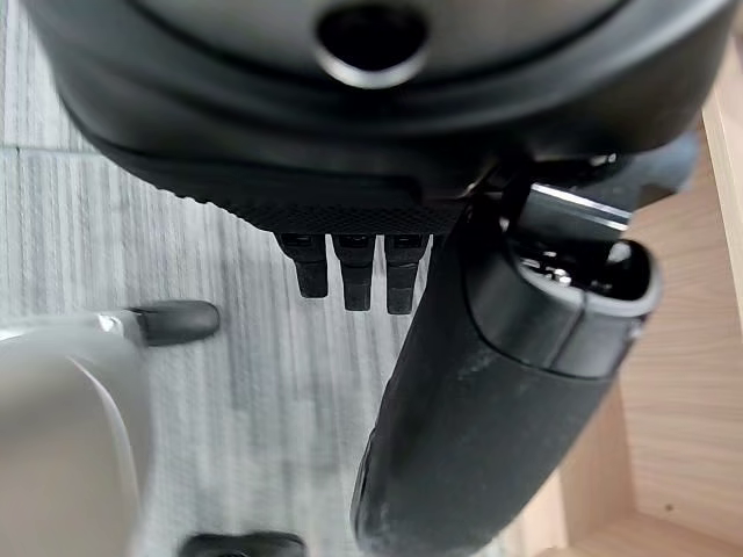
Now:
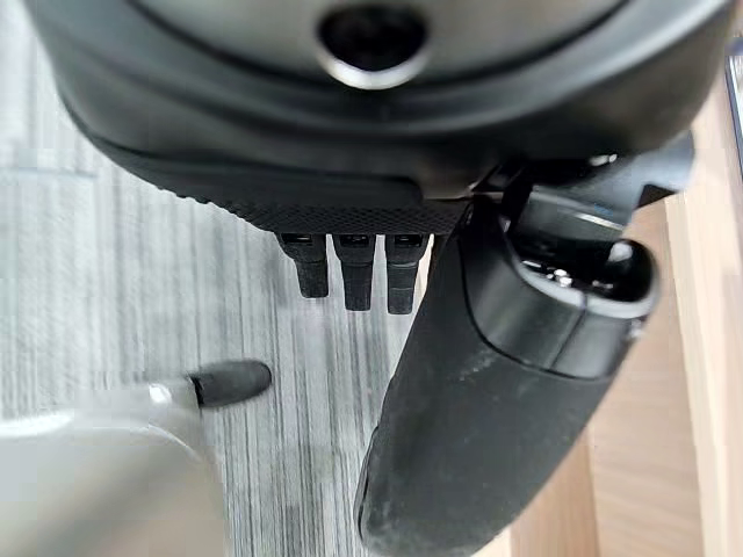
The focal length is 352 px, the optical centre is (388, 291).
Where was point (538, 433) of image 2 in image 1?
on the gripper
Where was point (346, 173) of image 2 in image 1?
on the gripper
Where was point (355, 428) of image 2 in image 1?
hidden
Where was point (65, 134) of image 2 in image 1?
hidden
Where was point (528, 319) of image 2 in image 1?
on the gripper
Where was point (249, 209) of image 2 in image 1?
on the gripper
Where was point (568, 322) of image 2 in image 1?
on the gripper
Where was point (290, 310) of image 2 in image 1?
hidden
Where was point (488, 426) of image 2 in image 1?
on the gripper
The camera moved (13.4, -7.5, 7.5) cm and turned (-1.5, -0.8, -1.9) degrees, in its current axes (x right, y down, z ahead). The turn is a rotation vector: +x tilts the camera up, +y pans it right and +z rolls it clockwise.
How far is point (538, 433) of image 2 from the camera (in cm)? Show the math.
Match in image 1: it moves with the camera, so can't triangulate
Depth by eye ≈ 6.5 cm
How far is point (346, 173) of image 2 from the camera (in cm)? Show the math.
Match in image 1: it moves with the camera, so can't triangulate
Depth by eye ≈ 6.0 cm
